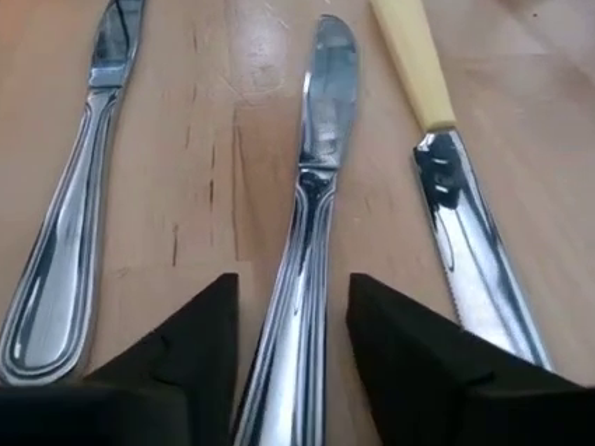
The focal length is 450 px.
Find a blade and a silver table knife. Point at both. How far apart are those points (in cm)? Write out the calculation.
Blade: pixel (329, 81), depth ≈ 15.2 cm
Silver table knife: pixel (492, 305), depth ≈ 10.6 cm
Offset in the image plane ≈ 7.3 cm
Depth offset = 15.2 − 10.6 = 4.6 cm
Straight-line distance = √(offset in the image plane² + depth offset²) = √(7.3² + 4.6²) = 8.6 cm
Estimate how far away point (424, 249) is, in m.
0.116
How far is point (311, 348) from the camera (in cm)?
9.7
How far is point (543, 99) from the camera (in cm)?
14.7
